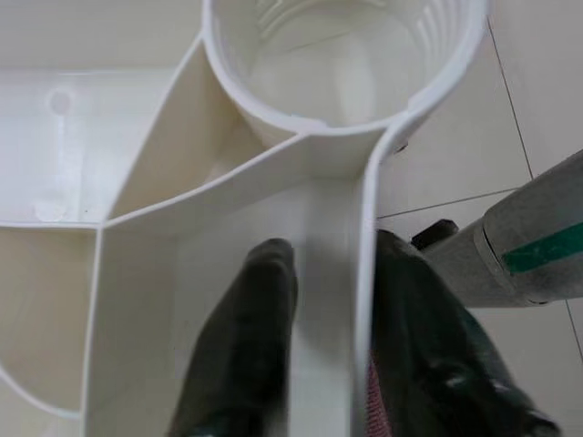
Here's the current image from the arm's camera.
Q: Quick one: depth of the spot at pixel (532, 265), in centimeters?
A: 24.5cm
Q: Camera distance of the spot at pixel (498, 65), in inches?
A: 30.8in
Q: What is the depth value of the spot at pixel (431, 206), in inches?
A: 29.9in
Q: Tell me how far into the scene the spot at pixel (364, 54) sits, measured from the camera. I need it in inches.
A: 5.4in
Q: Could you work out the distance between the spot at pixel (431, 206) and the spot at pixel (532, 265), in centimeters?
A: 53.1cm
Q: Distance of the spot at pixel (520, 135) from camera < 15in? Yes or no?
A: no
